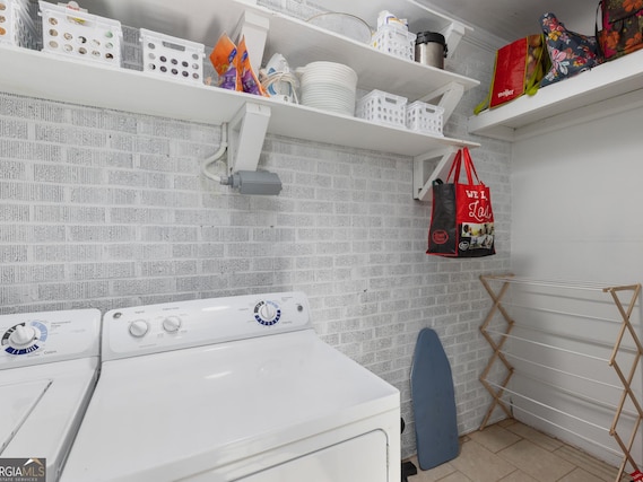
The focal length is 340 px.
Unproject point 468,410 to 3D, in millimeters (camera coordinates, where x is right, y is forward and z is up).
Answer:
(1005, 2295, -1156)

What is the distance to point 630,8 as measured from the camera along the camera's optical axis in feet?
4.96

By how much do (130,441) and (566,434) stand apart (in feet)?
8.49

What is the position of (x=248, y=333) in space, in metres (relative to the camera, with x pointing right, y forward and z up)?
(-0.28, 1.31, -0.35)

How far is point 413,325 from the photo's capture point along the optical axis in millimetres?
2083

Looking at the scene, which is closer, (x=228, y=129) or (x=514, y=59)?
(x=228, y=129)

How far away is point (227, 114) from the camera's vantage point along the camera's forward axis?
4.70ft

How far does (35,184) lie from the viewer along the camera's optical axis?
49.4 inches

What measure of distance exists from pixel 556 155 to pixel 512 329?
4.14 feet

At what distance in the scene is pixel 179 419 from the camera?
0.78 metres

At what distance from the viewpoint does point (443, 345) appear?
2.20 metres

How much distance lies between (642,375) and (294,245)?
205cm

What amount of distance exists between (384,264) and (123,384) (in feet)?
4.57

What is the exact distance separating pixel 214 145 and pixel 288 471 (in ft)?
4.18

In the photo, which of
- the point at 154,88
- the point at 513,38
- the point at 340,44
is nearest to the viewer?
the point at 154,88

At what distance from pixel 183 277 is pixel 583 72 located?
2.21 meters

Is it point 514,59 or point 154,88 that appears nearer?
point 154,88

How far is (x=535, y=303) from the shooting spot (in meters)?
2.34

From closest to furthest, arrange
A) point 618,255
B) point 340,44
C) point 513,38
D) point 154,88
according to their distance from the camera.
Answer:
1. point 154,88
2. point 340,44
3. point 618,255
4. point 513,38

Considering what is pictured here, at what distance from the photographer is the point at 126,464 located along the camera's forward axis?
0.63 m

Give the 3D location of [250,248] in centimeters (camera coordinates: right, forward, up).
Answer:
(-33, 161, -4)

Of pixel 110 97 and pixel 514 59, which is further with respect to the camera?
pixel 514 59

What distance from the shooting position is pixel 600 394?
1998 mm
